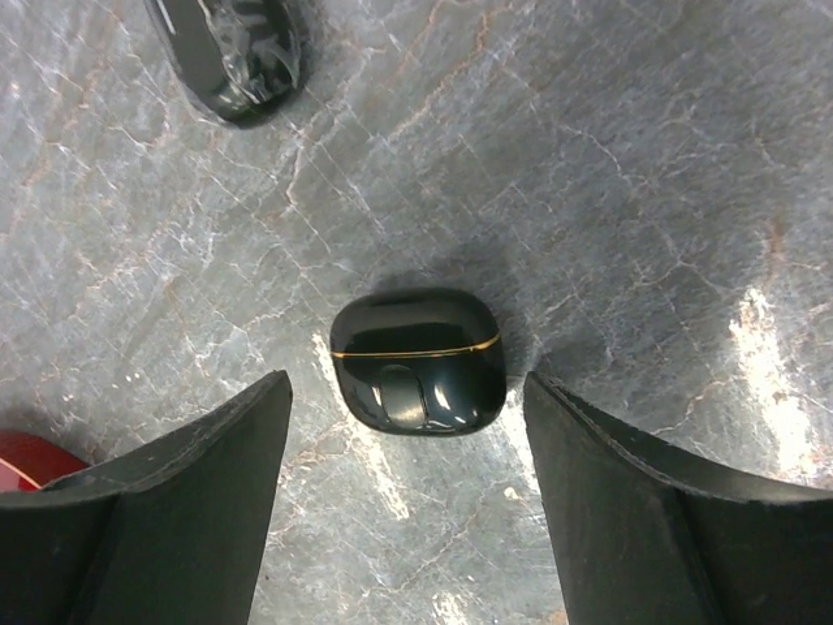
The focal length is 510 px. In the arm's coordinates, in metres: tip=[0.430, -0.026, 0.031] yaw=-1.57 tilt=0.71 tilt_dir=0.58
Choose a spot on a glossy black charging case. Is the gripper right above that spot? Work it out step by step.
Glossy black charging case: at (418, 352)
Where the gripper would land: (407, 384)
Error right in the picture ≈ 0.006 m
Error up in the picture ≈ 0.013 m
Picture right, in the arm's axes = (cos(yaw), sin(yaw)) = (cos(-1.57), sin(-1.57)) = (0.001, -1.000)
Picture up, in the arm's axes = (-sin(yaw), cos(yaw)) = (1.000, 0.001)
Move = error right * picture right + error up * picture up = 0.006 * (0.001, -1.000) + 0.013 * (1.000, 0.001) = (0.013, -0.006) m
New position = tip + move = (0.430, -0.026) + (0.013, -0.006) = (0.443, -0.032) m
Length of the move = sqrt(0.013^2 + (-0.006)^2) = 0.014 m
Lined up (within 0.02 m)? 0.014 < 0.02, so yes
